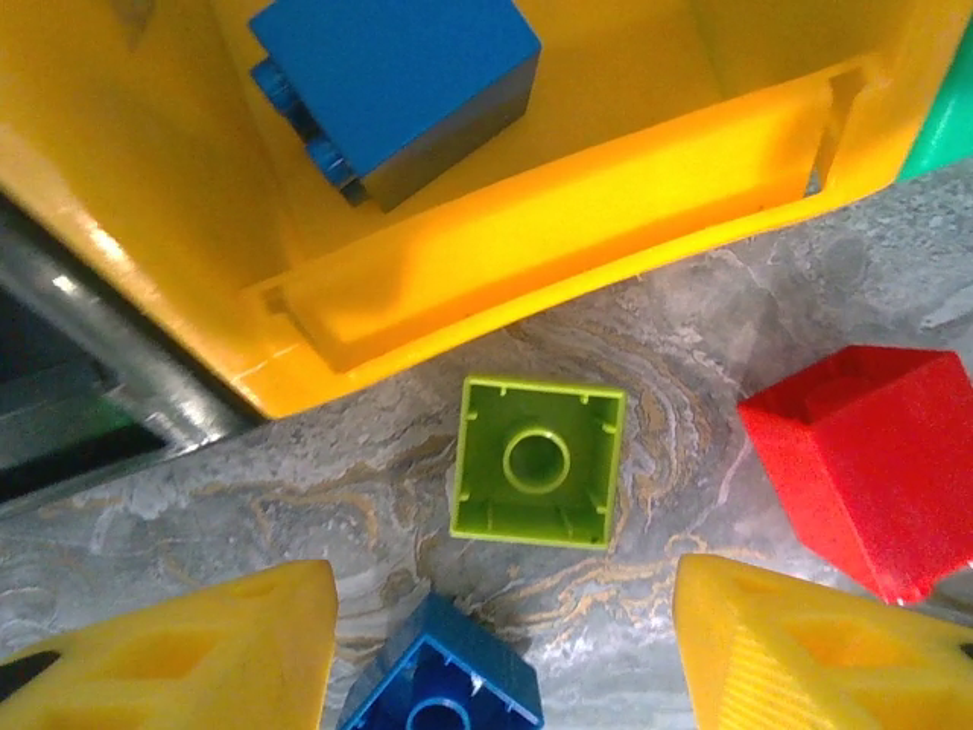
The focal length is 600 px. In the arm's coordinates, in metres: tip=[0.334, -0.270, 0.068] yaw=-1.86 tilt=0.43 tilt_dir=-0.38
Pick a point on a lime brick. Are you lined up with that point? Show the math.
Lime brick: pixel (540, 461)
Where the gripper would land: (496, 542)
Offset right in the image ≈ 0.009 m
Offset up in the image ≈ 0.014 m
Image right, in the arm's axes = (cos(yaw), sin(yaw)) = (cos(-1.86), sin(-1.86)) = (-0.285, -0.958)
Image up, in the arm's axes = (-sin(yaw), cos(yaw)) = (0.958, -0.285)
Move = offset right × image right + offset up × image up = 0.009 × (-0.285, -0.958) + 0.014 × (0.958, -0.285) = (0.011, -0.013) m
Goal = tip + move = (0.334, -0.270) + (0.011, -0.013) = (0.345, -0.283) m
Distance to move = √(0.011² + (-0.013)²) = 0.017 m
Lined up (within 0.02 m)? 0.017 < 0.02, so yes
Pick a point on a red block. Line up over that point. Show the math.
Red block: pixel (867, 464)
Where the gripper would land: (496, 542)
Offset right in the image ≈ 0.068 m
Offset up in the image ≈ 0.016 m
Image right, in the arm's axes = (cos(yaw), sin(yaw)) = (cos(-1.86), sin(-1.86)) = (-0.285, -0.958)
Image up, in the arm's axes = (-sin(yaw), cos(yaw)) = (0.958, -0.285)
Move = offset right × image right + offset up × image up = 0.068 × (-0.285, -0.958) + 0.016 × (0.958, -0.285) = (-0.004, -0.070) m
Goal = tip + move = (0.334, -0.270) + (-0.004, -0.070) = (0.330, -0.340) m
Distance to move = √((-0.004)² + (-0.070)²) = 0.070 m
Already lined up (within 0.02 m)? 0.070 ≥ 0.02, so no
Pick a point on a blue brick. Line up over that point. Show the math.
Blue brick: pixel (399, 79)
Where the gripper would land: (496, 542)
Offset right in the image ≈ -0.016 m
Offset up in the image ≈ 0.083 m
Image right, in the arm's axes = (cos(yaw), sin(yaw)) = (cos(-1.86), sin(-1.86)) = (-0.285, -0.958)
Image up, in the arm's axes = (-sin(yaw), cos(yaw)) = (0.958, -0.285)
Move = offset right × image right + offset up × image up = -0.016 × (-0.285, -0.958) + 0.083 × (0.958, -0.285) = (0.084, -0.008) m
Goal = tip + move = (0.334, -0.270) + (0.084, -0.008) = (0.418, -0.278) m
Distance to move = √(0.084² + (-0.008)²) = 0.084 m
Already lined up (within 0.02 m)? 0.084 ≥ 0.02, so no
